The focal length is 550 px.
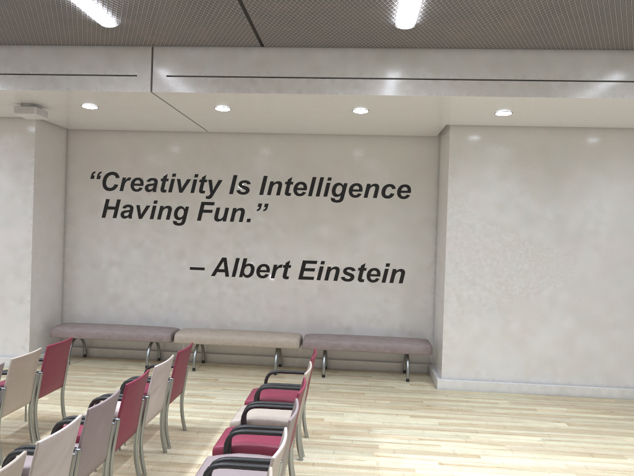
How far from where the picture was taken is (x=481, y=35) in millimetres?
5364

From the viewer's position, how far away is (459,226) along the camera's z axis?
23.9 feet

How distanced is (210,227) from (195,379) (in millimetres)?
2309

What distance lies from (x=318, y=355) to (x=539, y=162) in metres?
4.15

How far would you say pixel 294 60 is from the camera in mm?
5900

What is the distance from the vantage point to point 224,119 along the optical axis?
7353mm

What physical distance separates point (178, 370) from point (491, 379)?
4255 mm

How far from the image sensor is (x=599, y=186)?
7.16 m

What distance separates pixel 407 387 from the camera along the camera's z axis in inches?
289

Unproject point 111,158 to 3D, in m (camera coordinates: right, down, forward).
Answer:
(-3.19, -1.23, 8.51)

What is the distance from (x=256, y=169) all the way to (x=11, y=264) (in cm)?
373

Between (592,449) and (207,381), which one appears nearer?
(592,449)

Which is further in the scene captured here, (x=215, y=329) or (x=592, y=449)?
(x=215, y=329)

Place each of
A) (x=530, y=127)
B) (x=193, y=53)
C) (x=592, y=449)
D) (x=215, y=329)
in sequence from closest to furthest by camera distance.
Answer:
(x=592, y=449) < (x=193, y=53) < (x=530, y=127) < (x=215, y=329)

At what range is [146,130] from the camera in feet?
27.5

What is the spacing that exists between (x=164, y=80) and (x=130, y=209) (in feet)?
10.00

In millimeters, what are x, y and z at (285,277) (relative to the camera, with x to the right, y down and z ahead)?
(-474, 598, 8324)

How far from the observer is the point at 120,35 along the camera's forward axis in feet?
18.7

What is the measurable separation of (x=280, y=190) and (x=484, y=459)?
4.78 meters

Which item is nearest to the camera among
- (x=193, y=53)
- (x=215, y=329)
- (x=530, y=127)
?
(x=193, y=53)

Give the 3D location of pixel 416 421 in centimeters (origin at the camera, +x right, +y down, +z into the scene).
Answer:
(109, 199, 600)

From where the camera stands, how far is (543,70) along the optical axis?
571 centimetres

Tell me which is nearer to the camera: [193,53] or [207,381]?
[193,53]
